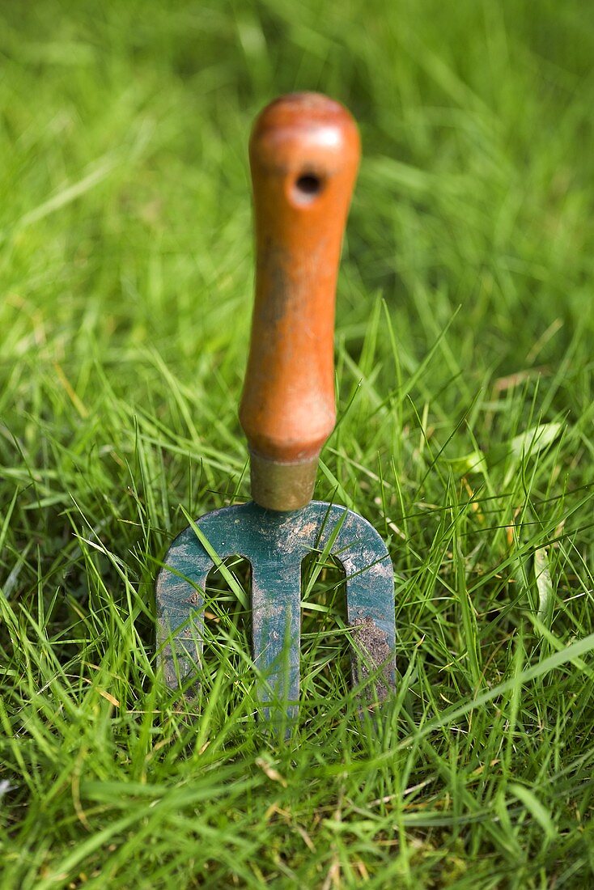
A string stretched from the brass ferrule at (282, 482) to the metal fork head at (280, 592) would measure 5cm.
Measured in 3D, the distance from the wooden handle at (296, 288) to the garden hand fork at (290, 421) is 5cm.
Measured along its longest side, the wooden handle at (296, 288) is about 14cm.
